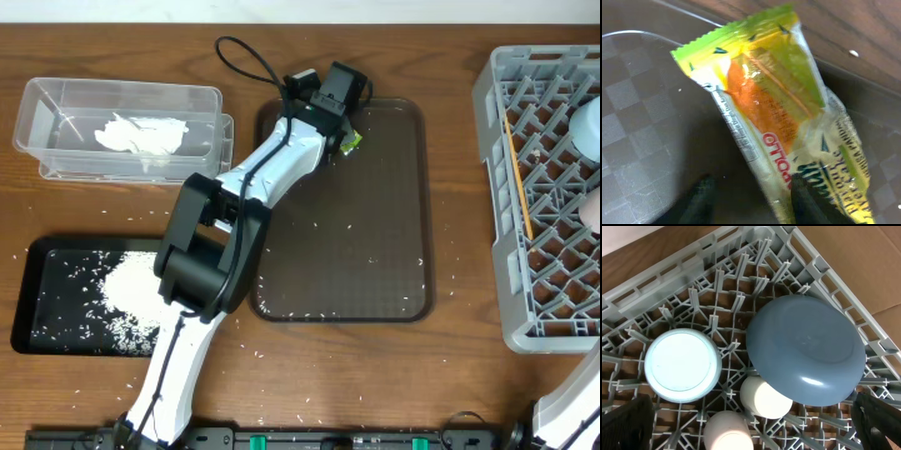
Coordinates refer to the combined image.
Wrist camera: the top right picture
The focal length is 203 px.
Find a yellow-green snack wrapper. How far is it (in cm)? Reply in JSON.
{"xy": [786, 118], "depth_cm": 8.9}
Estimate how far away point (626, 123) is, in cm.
9.6
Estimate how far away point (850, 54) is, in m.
0.12
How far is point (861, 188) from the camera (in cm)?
9.3
